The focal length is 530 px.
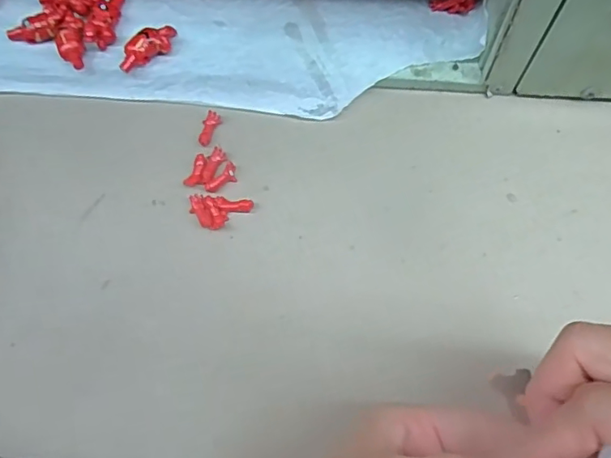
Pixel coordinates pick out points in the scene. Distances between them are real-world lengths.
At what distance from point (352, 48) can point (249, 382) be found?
213 mm

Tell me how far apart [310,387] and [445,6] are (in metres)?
0.249

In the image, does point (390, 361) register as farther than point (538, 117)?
No

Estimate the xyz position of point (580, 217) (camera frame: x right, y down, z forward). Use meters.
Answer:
(0.164, -0.007, 0.314)

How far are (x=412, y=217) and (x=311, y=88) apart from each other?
0.105 metres

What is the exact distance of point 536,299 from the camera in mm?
296

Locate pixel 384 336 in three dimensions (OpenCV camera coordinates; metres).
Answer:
(0.044, 0.060, 0.295)

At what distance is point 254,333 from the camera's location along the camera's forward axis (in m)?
0.297

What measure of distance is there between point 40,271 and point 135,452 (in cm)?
11.9

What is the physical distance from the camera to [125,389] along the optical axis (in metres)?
0.288

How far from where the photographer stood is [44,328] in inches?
11.77

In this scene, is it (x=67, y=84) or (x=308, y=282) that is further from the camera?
(x=67, y=84)

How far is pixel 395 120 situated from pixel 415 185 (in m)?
0.046

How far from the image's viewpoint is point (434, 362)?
288 mm

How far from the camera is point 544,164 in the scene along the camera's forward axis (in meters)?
0.325

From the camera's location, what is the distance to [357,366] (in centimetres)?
29.0

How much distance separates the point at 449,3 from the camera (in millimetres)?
335

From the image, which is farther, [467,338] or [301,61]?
[301,61]

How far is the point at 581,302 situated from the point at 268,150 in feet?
0.665

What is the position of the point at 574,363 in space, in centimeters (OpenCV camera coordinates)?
(9.7, 4.8, 18.9)

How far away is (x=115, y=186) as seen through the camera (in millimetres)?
328
